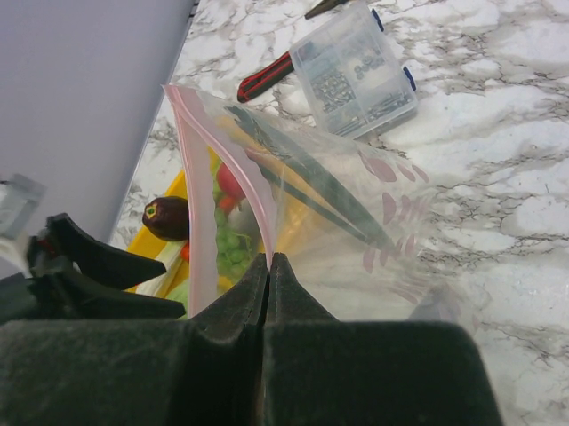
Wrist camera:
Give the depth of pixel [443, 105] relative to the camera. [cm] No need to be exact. about 47 cm
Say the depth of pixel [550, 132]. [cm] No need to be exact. about 40 cm
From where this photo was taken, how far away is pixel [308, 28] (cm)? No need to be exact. about 61 cm
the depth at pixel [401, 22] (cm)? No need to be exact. about 52 cm
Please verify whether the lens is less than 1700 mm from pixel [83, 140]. yes
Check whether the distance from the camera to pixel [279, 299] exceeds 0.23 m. no
